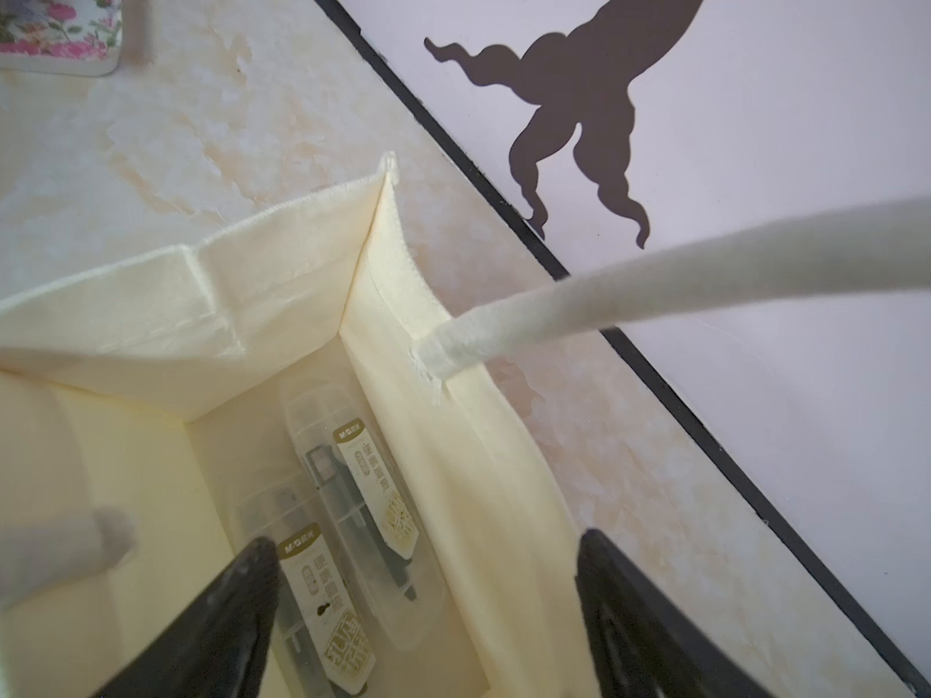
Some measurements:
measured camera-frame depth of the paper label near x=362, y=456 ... 22 cm
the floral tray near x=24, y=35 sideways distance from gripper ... 26 cm left
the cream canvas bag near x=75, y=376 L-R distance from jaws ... 10 cm left
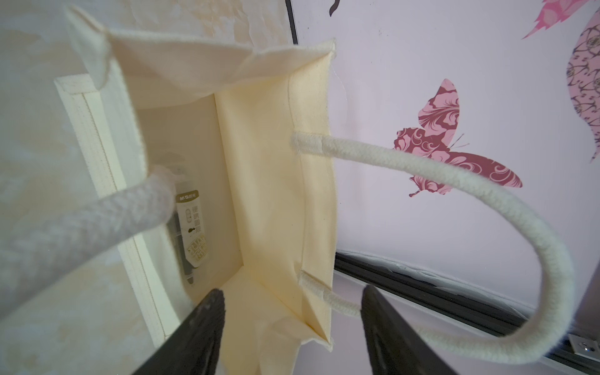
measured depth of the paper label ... 22 cm
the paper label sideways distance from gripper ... 11 cm left
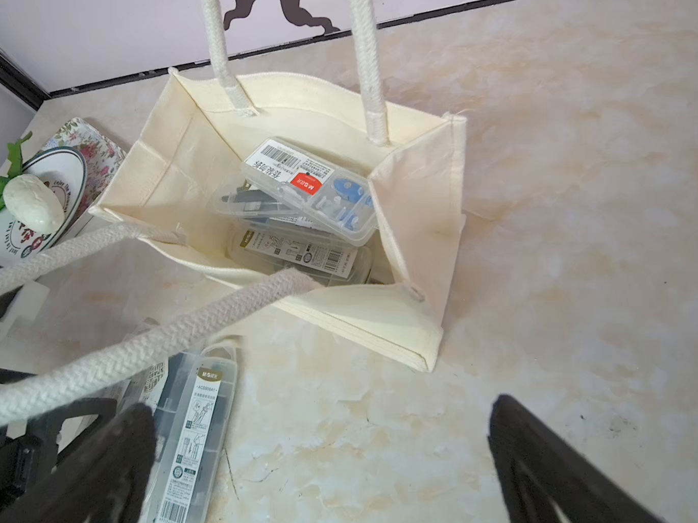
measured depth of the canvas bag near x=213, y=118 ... 29 cm
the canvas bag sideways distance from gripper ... 9 cm left
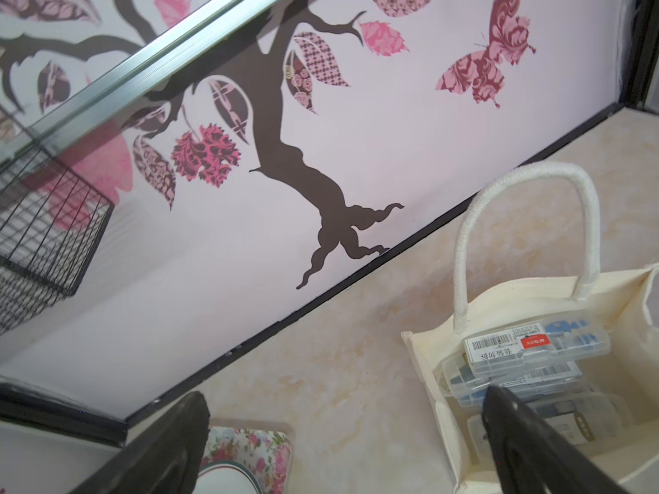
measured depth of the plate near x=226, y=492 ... 39 cm
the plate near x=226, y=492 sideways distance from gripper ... 16 cm left
